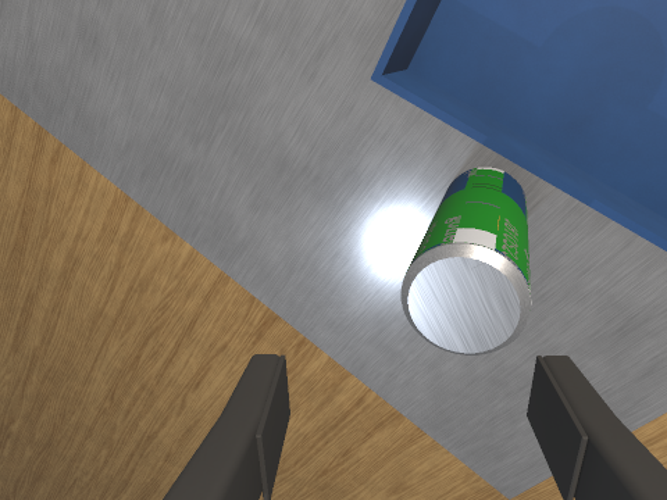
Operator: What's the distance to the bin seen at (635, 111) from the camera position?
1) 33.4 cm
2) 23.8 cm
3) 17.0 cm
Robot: 2
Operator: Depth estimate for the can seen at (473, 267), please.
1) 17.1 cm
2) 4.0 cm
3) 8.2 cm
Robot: 1
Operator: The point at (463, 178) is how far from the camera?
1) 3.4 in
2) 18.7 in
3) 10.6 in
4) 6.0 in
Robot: 3
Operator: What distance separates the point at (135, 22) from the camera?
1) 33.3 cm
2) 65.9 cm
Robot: 1
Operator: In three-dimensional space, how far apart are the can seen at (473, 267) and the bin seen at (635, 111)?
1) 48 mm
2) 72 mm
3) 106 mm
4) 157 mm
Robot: 4
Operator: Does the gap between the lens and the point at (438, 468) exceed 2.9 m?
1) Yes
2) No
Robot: 2
